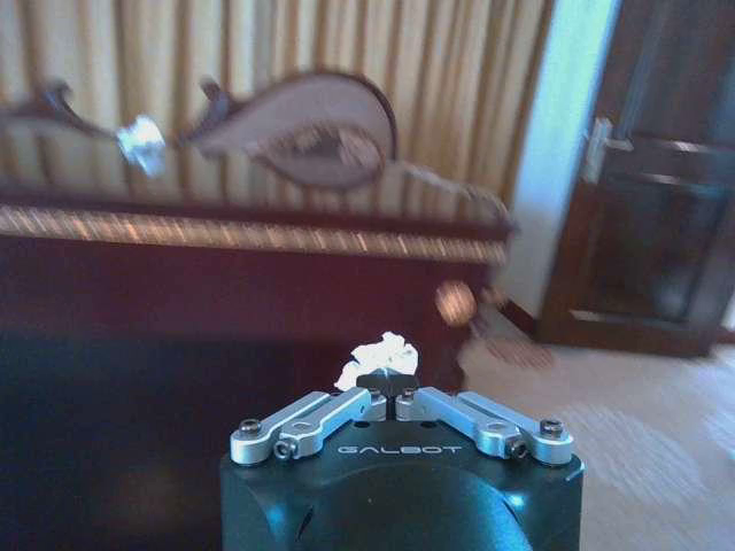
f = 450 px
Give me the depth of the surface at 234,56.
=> around 226.4 cm
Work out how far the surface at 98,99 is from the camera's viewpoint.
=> around 222.6 cm
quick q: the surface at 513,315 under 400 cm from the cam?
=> yes
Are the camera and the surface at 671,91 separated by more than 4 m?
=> no
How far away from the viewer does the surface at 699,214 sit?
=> around 189.9 cm
